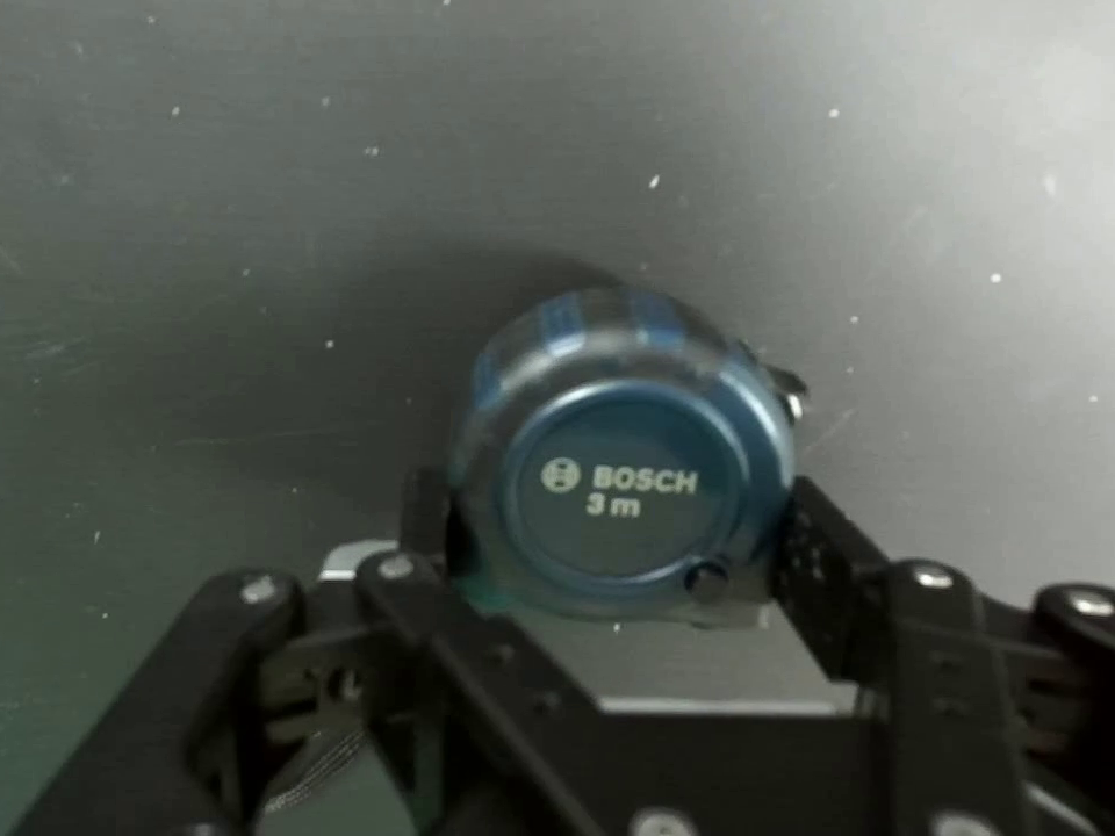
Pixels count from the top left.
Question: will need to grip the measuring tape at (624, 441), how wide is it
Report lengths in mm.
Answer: Roughly 57 millimeters.

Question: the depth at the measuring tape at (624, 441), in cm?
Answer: Roughly 14.2 centimeters.

